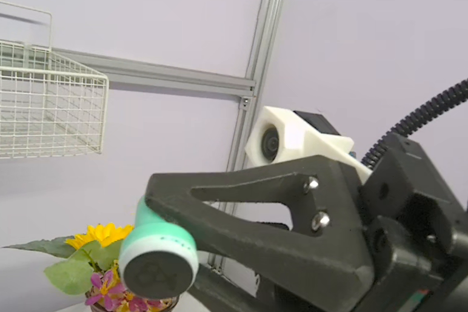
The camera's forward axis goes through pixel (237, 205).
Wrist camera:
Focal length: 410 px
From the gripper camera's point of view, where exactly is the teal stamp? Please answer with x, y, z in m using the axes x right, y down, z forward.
(-0.023, 0.017, 0.132)

